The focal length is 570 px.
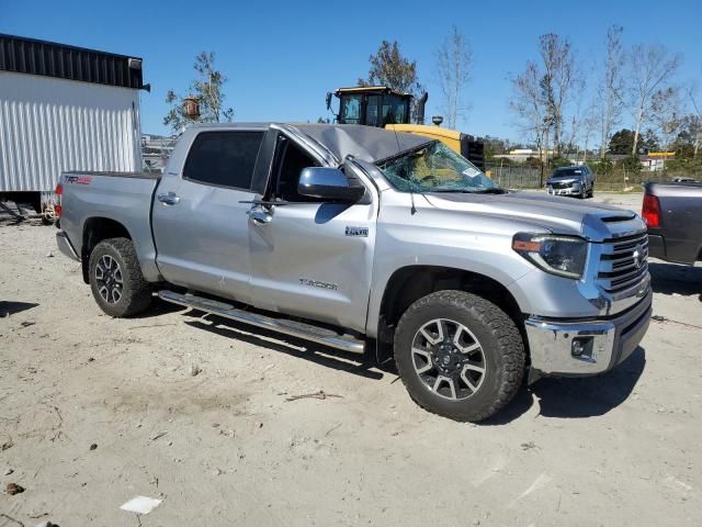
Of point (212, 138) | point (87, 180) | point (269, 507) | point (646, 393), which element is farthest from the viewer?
point (87, 180)

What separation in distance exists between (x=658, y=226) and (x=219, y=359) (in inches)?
217

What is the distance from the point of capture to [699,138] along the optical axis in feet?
164

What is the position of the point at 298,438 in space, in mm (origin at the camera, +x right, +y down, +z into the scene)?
(-325, 1091, 3576)

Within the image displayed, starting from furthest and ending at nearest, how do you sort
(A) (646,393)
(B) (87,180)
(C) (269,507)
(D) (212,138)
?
(B) (87,180) > (D) (212,138) > (A) (646,393) > (C) (269,507)

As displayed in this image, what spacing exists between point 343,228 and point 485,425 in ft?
5.30

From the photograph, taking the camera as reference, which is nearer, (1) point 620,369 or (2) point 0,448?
(2) point 0,448

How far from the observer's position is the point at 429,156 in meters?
4.72

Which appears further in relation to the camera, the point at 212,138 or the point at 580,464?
the point at 212,138

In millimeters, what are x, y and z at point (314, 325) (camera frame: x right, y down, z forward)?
(-296, 499, 4617)

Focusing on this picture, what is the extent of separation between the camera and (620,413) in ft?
13.0

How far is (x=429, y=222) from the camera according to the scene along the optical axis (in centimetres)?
369

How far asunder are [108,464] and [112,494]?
31cm

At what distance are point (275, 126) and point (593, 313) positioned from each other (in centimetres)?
276

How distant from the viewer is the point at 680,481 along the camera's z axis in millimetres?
3123

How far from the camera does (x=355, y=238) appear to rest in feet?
13.0

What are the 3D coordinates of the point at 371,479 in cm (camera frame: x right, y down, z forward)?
(11, 118, 314)

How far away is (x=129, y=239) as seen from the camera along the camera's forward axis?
587 cm

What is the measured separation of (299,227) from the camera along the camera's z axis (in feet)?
13.9

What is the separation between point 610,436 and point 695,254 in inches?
169

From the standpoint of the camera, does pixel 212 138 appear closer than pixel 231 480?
No

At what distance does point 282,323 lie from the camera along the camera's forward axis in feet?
14.6

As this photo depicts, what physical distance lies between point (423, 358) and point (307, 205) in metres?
1.40
